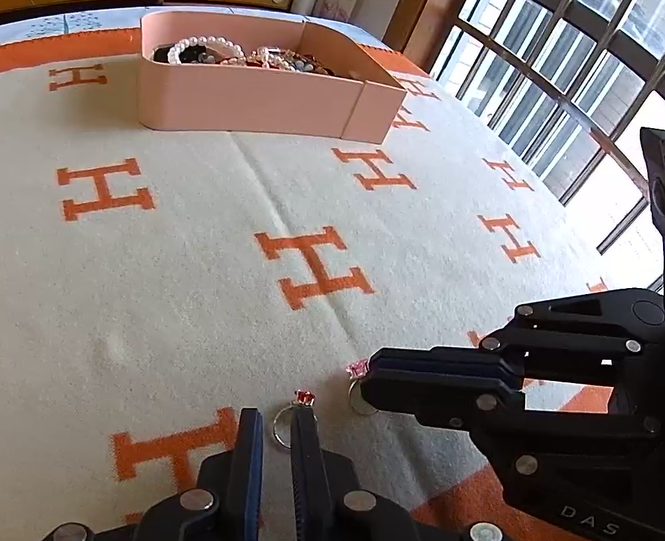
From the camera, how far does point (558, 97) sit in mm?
647

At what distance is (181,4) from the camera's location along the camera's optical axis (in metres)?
0.798

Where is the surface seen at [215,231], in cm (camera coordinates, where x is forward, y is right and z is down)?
(18.8, -5.5, -1.9)

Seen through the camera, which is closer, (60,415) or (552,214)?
(60,415)

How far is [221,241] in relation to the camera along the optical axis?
185 mm

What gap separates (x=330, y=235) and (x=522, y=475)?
14.9cm

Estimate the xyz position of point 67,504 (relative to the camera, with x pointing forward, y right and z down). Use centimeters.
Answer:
(9.4, -8.3, 7.3)

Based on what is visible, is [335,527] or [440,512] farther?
[440,512]

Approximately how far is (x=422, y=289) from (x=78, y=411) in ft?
0.559

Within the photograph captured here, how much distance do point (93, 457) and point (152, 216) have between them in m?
0.115

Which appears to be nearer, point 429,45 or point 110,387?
point 110,387

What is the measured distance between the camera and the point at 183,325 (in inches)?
5.96

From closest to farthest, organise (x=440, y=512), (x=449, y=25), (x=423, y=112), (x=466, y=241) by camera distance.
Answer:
(x=440, y=512) < (x=466, y=241) < (x=423, y=112) < (x=449, y=25)

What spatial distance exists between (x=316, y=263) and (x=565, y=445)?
13.6 cm

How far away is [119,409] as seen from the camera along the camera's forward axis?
4.76 inches

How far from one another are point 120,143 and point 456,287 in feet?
0.689

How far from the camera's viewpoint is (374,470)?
0.464ft

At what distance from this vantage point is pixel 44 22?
0.311 m

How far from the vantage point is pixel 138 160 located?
20.2cm

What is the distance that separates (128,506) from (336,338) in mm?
107

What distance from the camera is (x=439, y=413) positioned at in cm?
13.4

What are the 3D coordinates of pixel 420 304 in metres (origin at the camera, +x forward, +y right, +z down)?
(0.206, 0.045, 0.017)

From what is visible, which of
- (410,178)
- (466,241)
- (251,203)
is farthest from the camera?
(410,178)
